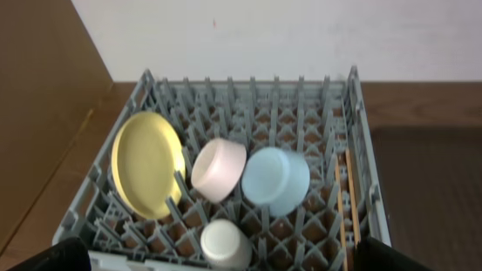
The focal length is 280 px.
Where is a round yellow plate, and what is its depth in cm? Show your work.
Position in the image: (147, 156)
Edges: (148, 112), (148, 218)
Apparent size = 218 − 112 = 106 px
True size ≈ 17.9 cm
Distance from the camera = focal length × true size / apparent size = 280 × 17.9 / 106 = 47.3 cm
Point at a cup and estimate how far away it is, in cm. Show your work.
Position in the image: (275, 179)
Edges: (243, 173), (307, 190)
Apparent size = √((307 − 243)² + (190 − 173)²) = 66 px
True size ≈ 10.7 cm
Distance from the camera = focal length × true size / apparent size = 280 × 10.7 / 66 = 45.4 cm
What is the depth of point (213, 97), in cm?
71.3
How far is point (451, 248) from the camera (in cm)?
43.6
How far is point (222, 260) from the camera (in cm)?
38.8
